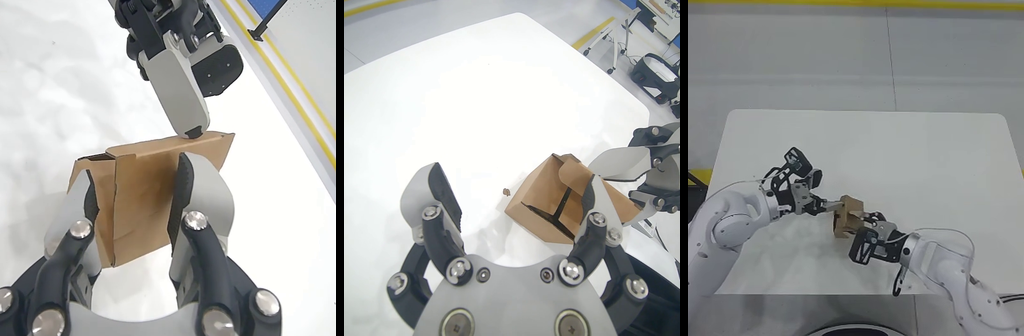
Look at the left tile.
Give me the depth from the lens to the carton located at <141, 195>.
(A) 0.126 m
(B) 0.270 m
A
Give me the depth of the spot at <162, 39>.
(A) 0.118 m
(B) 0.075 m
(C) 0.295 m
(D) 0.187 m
A
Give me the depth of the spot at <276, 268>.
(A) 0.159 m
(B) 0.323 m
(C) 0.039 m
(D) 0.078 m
B
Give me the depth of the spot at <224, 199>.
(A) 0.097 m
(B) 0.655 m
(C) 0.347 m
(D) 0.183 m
A
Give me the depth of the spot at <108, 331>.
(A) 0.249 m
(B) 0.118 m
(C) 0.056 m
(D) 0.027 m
C
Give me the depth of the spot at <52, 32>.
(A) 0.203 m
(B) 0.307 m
B
